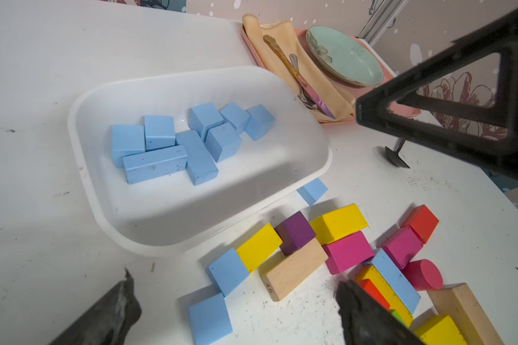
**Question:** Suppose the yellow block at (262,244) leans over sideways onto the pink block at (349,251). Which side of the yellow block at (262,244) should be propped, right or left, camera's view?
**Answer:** right

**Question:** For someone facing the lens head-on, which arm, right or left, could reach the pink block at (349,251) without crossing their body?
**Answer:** left

